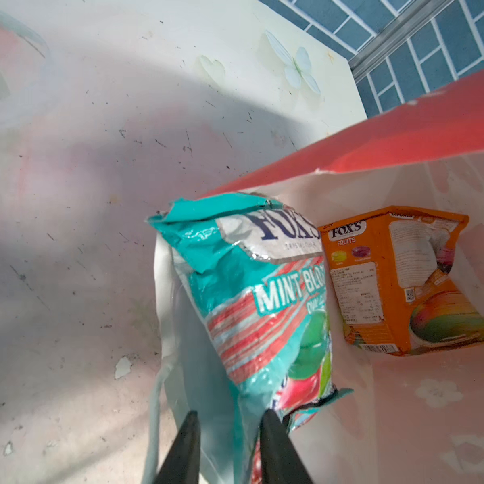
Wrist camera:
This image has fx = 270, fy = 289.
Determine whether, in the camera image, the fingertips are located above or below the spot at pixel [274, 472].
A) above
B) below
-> A)
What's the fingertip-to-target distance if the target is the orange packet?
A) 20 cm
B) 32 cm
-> A)
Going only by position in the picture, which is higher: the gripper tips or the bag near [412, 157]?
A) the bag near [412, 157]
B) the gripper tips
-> A)
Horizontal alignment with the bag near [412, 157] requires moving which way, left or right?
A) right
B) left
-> A)
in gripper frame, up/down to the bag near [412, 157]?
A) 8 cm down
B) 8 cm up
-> B)
